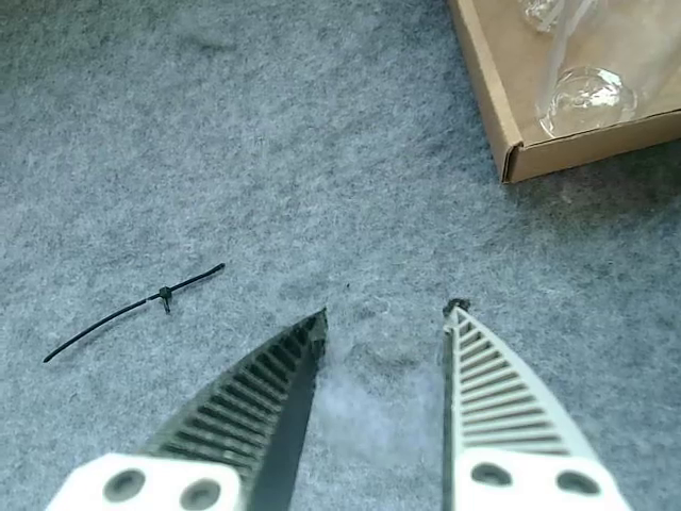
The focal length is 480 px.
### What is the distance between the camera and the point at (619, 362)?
~18.8 cm

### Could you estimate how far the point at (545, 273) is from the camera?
~20.1 cm

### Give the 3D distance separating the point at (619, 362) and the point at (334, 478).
~12.6 cm

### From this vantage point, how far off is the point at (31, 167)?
~28.4 cm

